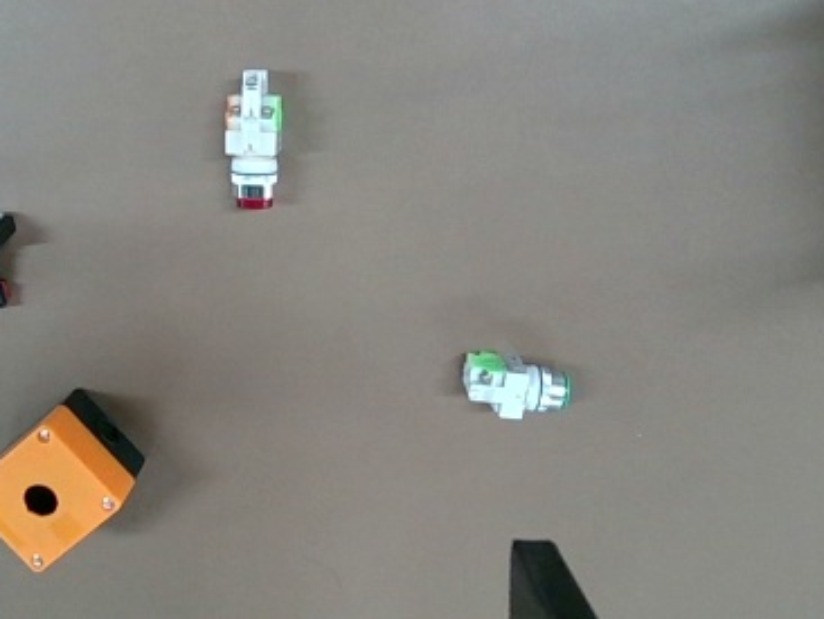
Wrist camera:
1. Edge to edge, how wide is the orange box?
96 millimeters
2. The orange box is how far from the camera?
540 millimeters
